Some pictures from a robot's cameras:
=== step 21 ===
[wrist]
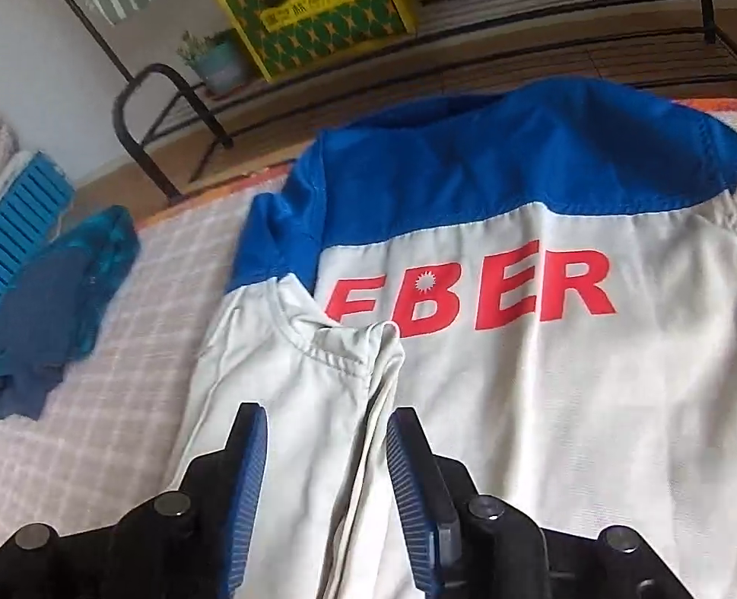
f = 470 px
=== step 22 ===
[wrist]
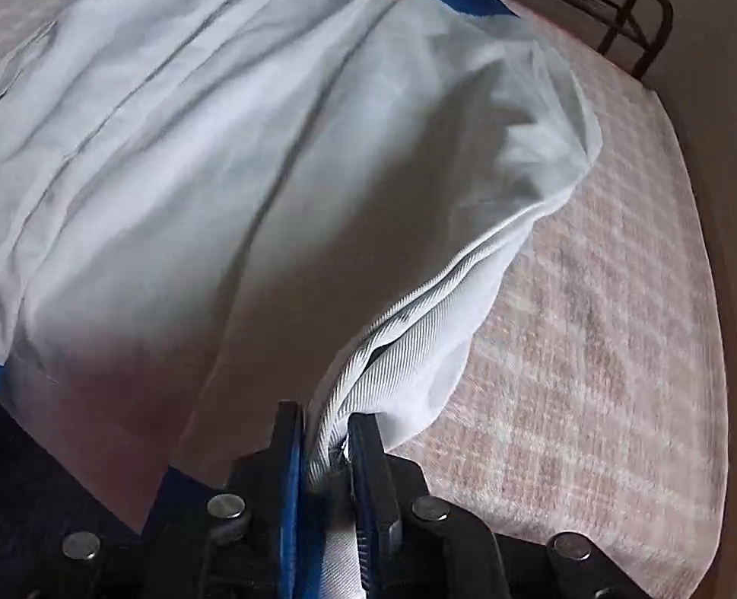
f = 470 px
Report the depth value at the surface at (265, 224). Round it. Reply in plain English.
0.24 m, roughly.
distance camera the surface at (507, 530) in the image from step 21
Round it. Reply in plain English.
Looks like 0.07 m.
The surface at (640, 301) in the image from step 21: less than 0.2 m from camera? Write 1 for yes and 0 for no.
0
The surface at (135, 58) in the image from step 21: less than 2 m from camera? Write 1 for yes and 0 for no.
1
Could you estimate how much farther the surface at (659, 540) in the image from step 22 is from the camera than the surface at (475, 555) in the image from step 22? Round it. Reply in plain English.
Roughly 0.18 m.
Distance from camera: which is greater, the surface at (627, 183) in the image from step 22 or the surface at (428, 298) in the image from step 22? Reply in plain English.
The surface at (627, 183) in the image from step 22 is further away.
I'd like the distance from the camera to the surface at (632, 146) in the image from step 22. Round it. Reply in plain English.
Maybe 0.45 m.
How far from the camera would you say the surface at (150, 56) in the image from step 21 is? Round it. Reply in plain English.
Maybe 1.25 m.
